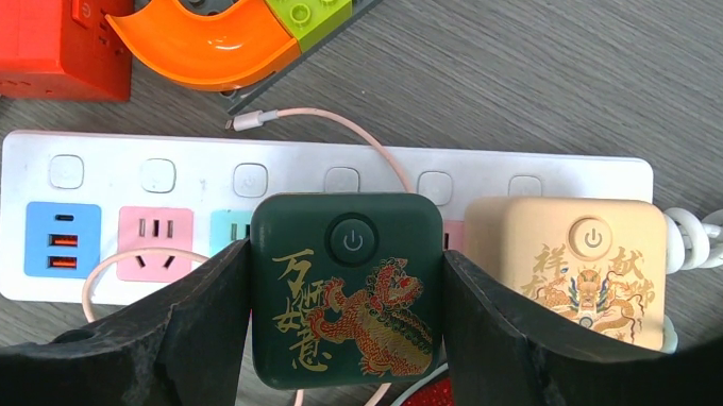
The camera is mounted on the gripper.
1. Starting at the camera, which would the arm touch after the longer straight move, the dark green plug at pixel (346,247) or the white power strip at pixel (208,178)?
the white power strip
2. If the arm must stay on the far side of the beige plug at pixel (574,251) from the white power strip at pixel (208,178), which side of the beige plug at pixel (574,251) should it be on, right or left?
right
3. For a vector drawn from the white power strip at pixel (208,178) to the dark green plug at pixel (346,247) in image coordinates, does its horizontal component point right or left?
right
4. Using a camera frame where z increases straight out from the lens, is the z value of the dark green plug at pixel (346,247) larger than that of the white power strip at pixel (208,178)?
no
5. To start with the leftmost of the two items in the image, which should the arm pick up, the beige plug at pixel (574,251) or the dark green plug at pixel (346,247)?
the dark green plug
